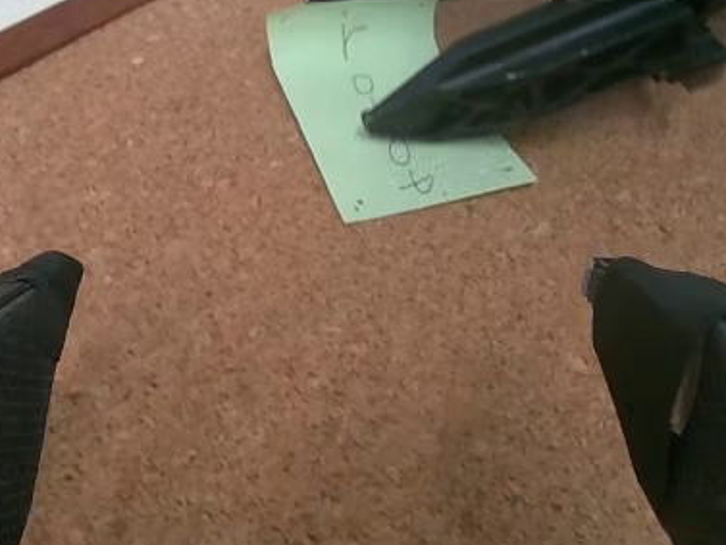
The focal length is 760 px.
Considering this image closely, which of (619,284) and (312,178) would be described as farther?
(312,178)

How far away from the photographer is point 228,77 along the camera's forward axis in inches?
8.11

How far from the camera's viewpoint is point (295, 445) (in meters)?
0.14

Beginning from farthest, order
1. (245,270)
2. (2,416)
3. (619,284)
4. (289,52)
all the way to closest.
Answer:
(289,52)
(245,270)
(619,284)
(2,416)

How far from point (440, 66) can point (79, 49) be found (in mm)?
105

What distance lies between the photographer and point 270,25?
0.730 feet

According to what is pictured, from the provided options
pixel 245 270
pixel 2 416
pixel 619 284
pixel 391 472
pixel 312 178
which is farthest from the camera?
pixel 312 178

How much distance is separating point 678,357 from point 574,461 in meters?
0.06

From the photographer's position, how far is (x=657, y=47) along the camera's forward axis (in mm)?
192

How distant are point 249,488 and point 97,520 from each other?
2.6 cm

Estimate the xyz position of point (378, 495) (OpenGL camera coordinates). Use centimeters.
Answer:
(0.2, -3.9, -13.5)

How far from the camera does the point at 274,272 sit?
164 millimetres

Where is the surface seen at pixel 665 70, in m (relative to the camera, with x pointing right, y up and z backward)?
(0.077, 0.052, -0.200)

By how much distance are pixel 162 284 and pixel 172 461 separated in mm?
41

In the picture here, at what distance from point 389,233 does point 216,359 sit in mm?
51

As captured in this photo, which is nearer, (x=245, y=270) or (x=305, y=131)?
(x=245, y=270)

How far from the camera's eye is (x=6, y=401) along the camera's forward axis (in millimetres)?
76

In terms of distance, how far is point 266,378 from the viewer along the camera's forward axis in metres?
0.15

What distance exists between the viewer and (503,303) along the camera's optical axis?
165 mm

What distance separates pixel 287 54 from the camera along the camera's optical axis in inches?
8.43

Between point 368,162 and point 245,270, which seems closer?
point 245,270

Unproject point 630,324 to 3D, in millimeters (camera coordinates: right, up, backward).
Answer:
(32, -6, -97)

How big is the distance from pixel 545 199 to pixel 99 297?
10.7 cm
